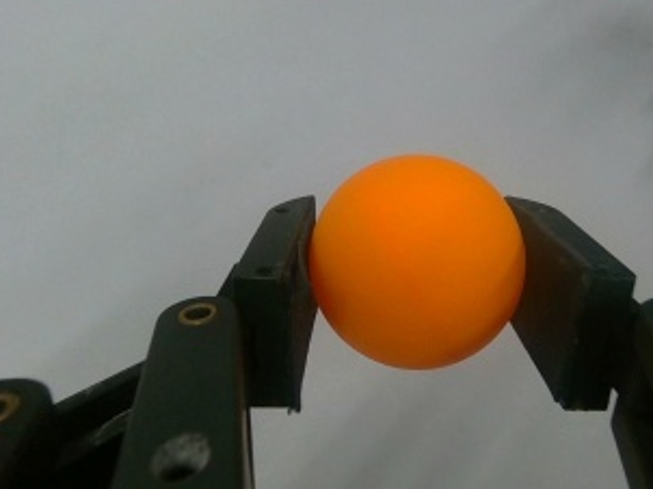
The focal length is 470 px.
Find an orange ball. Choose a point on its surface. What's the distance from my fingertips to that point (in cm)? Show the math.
Where the fingertips would meet: at (403, 237), depth ≈ 11.2 cm
Orange ball: at (416, 241), depth ≈ 8.3 cm
Ahead = object depth - fingertip depth = 8.3 - 11.2 = -2.9 cm
Right of the fingertips ≈ 0.0 cm
Down from the fingertips ≈ 0.0 cm
Straight-line distance = sqrt(ahead^2 + right^2 + down^2) = sqrt((-2.9)^2 + 0.0^2 + 0.0^2) = 2.9 cm
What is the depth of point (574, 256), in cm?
7.8
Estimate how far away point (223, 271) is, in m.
0.187
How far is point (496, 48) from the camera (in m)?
0.272
